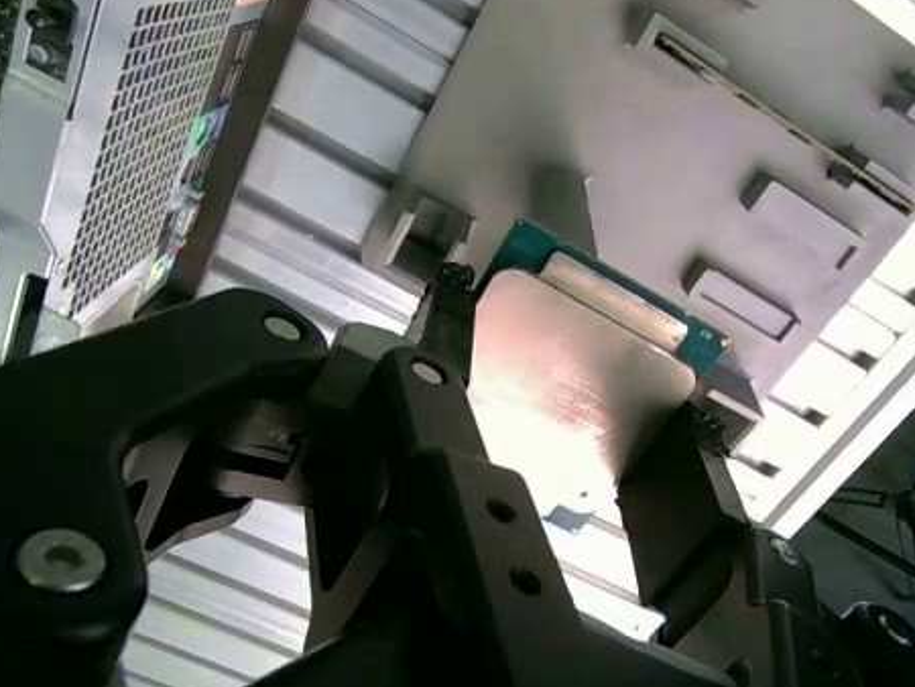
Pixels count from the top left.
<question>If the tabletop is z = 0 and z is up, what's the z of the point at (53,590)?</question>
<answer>0.335 meters</answer>
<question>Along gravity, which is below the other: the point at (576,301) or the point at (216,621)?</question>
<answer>The point at (216,621)</answer>
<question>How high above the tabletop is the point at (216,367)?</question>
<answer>0.297 meters</answer>
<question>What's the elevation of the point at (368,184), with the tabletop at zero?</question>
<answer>0.000 meters</answer>
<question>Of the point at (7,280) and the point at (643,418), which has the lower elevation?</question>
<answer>The point at (7,280)</answer>
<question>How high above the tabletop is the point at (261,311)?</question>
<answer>0.281 meters</answer>
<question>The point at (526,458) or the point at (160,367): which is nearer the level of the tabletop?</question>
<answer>The point at (526,458)</answer>
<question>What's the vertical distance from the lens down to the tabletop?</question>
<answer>0.379 meters</answer>
